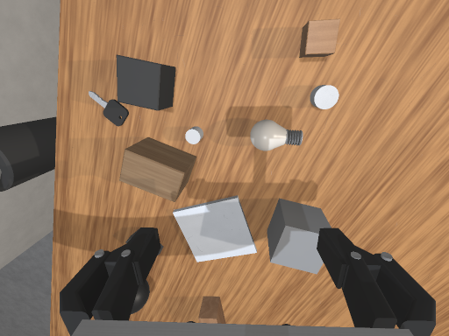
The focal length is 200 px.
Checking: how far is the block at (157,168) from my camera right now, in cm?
21.2 cm

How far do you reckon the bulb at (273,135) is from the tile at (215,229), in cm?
16.3 cm

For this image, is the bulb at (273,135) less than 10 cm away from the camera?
no

